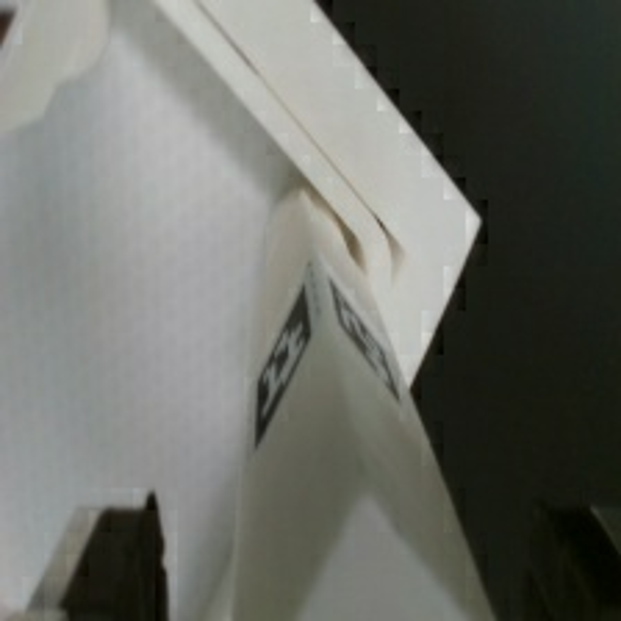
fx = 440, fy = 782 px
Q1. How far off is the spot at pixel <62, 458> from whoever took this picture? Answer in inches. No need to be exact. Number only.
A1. 8

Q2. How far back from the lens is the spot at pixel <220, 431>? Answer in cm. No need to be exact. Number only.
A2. 20

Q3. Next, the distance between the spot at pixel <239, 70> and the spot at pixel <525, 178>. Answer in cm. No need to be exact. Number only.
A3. 12

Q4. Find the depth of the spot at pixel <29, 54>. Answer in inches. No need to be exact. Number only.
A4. 4

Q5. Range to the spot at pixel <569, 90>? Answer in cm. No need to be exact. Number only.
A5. 18

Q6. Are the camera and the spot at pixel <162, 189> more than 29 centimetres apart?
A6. no

